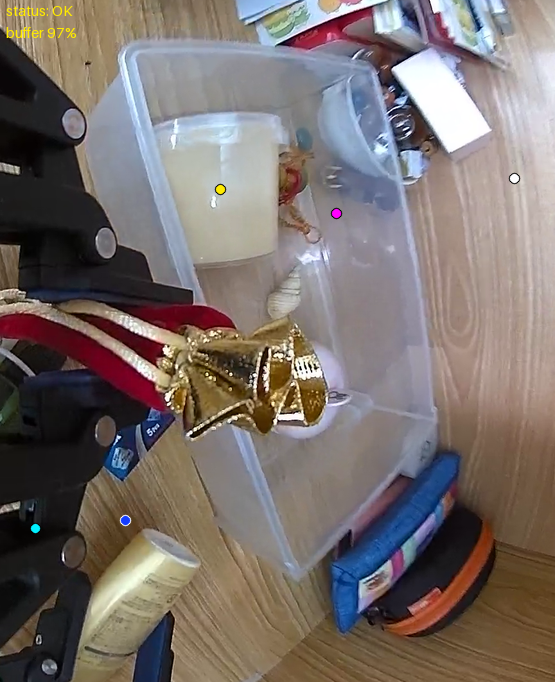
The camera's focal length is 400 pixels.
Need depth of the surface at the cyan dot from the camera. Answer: Approximately 0.062 m.
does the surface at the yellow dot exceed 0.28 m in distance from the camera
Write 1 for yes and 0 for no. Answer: 0
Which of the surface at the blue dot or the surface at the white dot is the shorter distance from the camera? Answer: Going with the surface at the blue dot.
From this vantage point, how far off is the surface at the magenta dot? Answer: I'd say 0.265 m.
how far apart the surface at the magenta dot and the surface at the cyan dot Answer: Roughly 0.255 m in a straight line.
